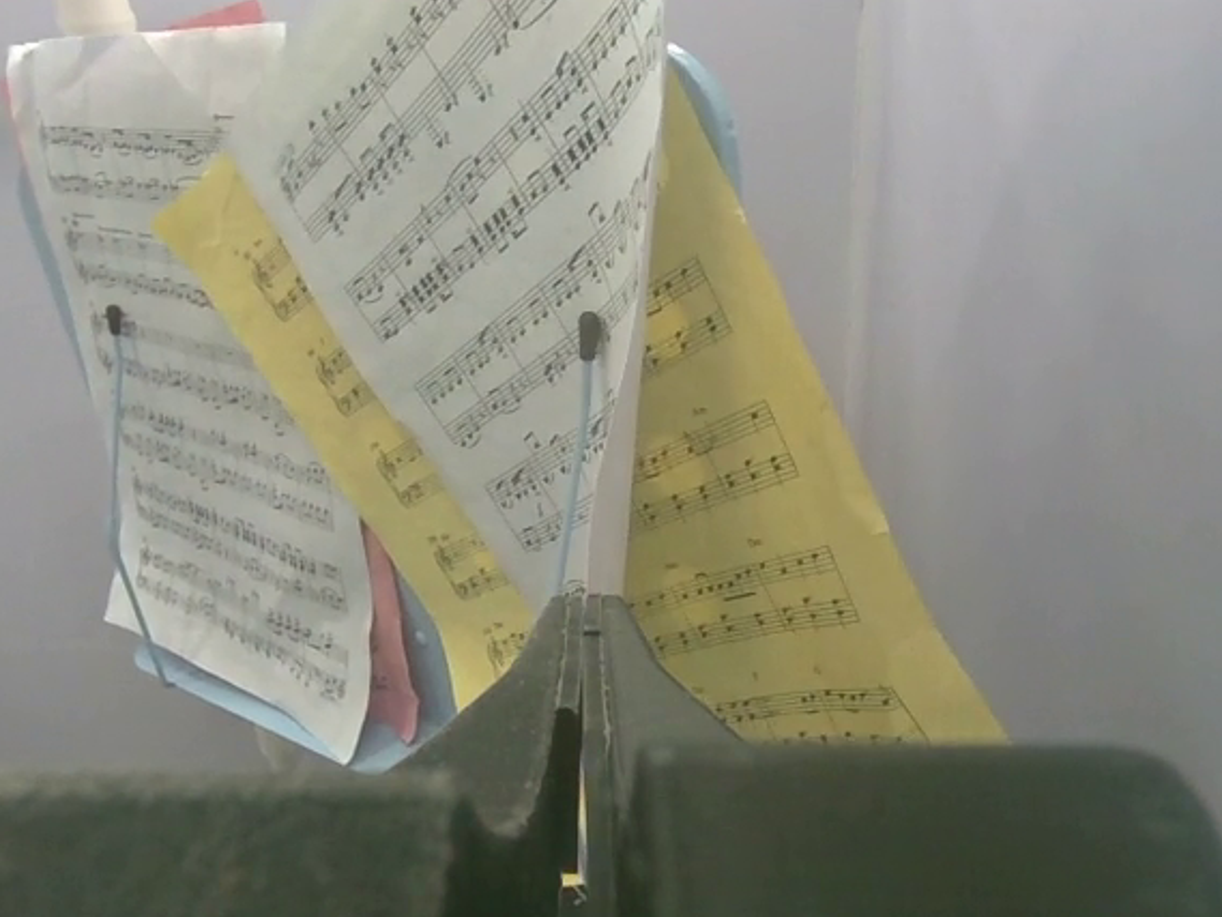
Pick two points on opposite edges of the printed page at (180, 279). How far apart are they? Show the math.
Actual size ≈ 29.4 cm
Opposite edges: (142, 35), (245, 690)
Size in pixels = √((245 - 142)² + (690 - 35)²) = 663 px
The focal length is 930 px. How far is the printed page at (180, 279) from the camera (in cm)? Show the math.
Depth = focal length · actual size / size in pixels = 930 · 29.4 / 663 = 41.2 cm
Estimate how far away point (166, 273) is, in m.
0.393
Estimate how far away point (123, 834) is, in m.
0.032
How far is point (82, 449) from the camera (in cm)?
71.1
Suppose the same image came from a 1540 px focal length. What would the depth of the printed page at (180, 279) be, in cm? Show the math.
Depth = focal length · actual size / size in pixels = 1540 · 29.4 / 663 = 68.3 cm
